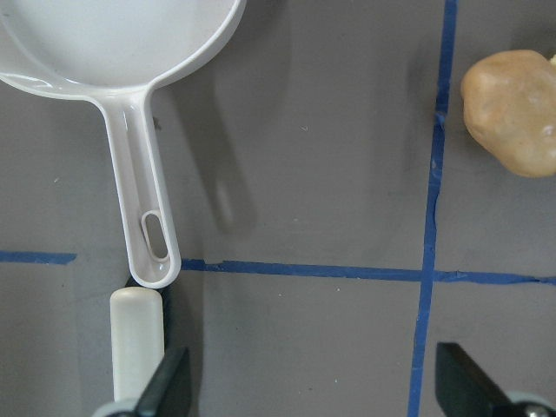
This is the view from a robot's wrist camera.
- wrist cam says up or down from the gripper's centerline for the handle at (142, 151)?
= up
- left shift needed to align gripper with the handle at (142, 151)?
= yes
